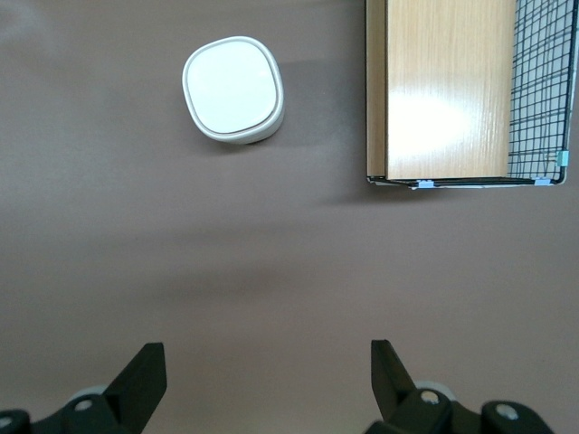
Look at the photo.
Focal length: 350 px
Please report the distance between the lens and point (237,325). 25.6 in
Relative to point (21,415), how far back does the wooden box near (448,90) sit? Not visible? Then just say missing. 13.4 in
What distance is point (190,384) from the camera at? 26.4 in
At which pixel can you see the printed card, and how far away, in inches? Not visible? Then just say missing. missing
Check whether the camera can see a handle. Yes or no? No
